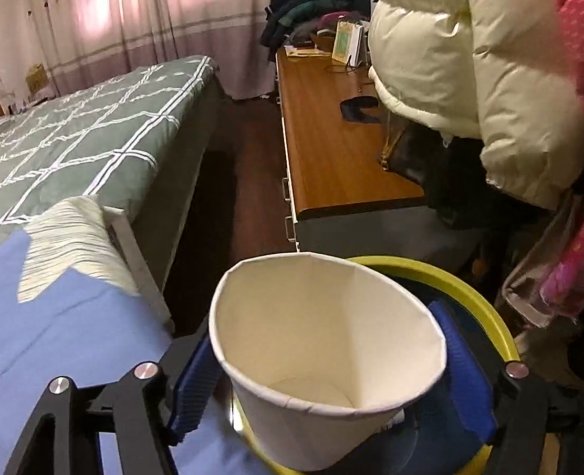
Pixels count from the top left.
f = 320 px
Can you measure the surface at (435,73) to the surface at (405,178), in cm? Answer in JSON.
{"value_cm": 38.3}

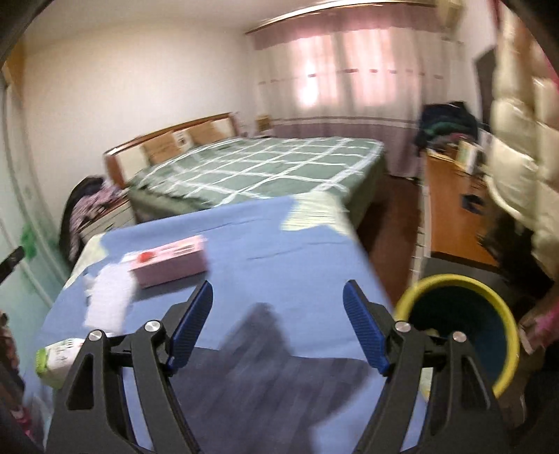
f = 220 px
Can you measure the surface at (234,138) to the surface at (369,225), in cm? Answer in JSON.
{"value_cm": 210.7}

